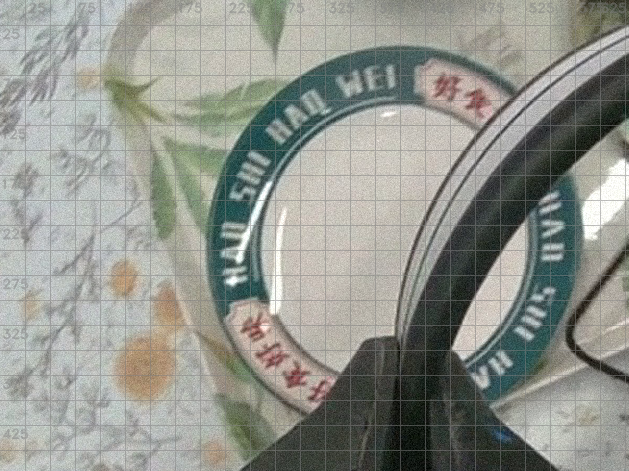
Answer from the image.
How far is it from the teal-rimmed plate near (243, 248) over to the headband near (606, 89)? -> 14.0 inches or so.
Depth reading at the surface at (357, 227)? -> It's 17.6 inches away.
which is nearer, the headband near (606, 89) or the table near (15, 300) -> That's the headband.
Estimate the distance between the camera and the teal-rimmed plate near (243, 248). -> It's 18.2 inches away.
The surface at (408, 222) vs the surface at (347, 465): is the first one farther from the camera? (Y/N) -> Y
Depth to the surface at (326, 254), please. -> Maybe 17.7 inches.
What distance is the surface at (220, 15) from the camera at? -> The depth is 20.2 inches.
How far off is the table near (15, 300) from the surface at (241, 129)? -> Estimated: 7.2 inches.
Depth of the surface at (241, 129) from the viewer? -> 19.4 inches.
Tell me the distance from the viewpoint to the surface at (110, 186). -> Maybe 20.8 inches.
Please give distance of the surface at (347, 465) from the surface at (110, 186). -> Around 18.0 inches.
